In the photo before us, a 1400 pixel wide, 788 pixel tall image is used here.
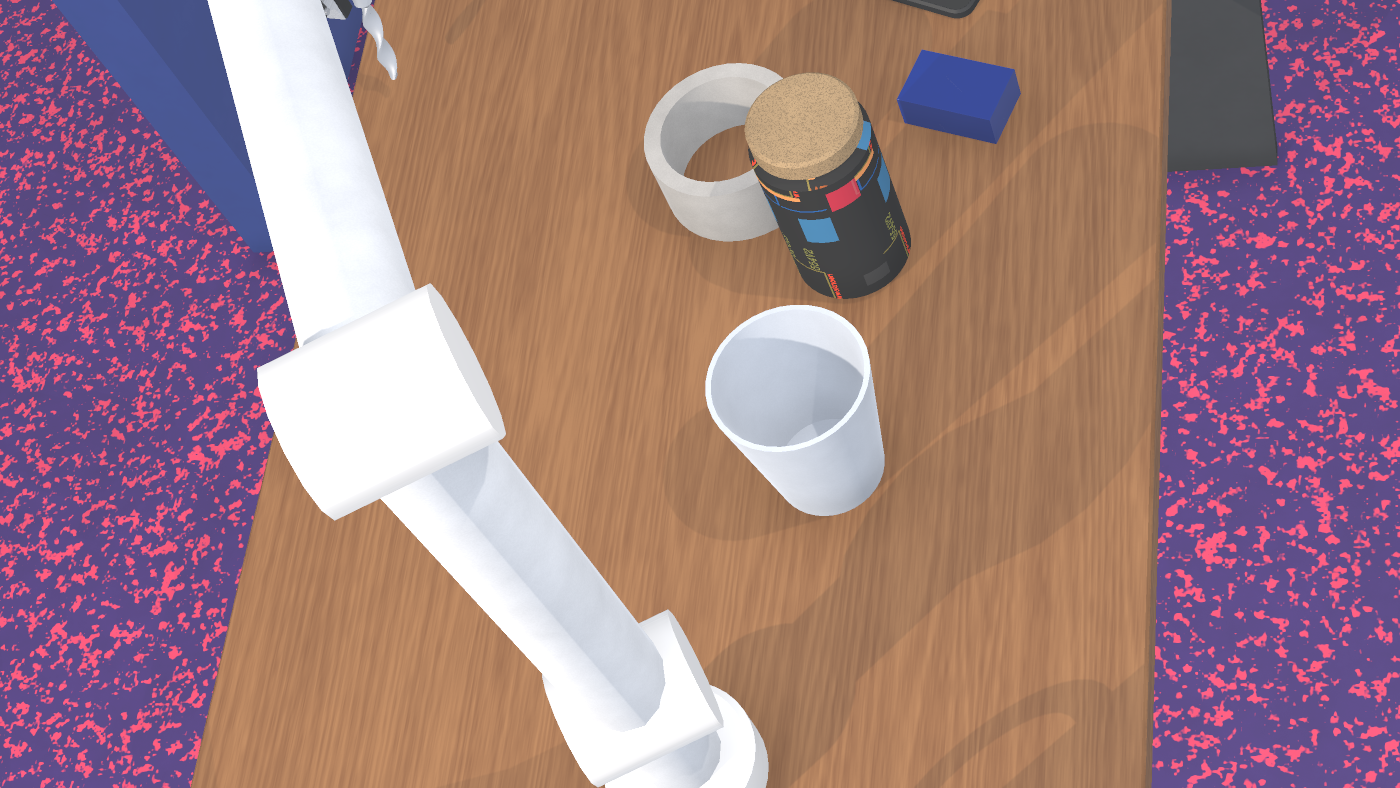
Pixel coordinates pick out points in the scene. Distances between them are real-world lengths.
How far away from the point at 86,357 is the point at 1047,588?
1.710 metres

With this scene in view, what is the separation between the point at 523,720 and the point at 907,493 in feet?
0.800

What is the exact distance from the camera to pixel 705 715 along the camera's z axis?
3.605ft

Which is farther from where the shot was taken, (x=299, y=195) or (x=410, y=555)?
(x=410, y=555)

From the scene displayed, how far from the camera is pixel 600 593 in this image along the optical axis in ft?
3.284

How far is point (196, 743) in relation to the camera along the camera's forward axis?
2.363 metres

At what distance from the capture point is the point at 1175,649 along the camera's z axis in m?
2.123

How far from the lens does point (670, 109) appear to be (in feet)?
4.531

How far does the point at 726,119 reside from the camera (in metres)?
1.416

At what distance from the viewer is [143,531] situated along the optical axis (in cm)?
251.7

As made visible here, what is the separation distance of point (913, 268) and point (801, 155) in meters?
0.140

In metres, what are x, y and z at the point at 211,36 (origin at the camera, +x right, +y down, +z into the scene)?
(-0.519, -0.380, 2.449)

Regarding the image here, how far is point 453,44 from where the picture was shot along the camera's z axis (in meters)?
1.523

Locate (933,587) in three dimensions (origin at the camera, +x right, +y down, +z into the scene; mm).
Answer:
(125, 103, 1230)

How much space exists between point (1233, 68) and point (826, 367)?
1104mm

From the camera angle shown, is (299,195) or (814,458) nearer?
(299,195)

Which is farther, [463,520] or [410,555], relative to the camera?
[410,555]

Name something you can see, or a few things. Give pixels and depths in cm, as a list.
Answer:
- jar (827, 185): 123.6 cm
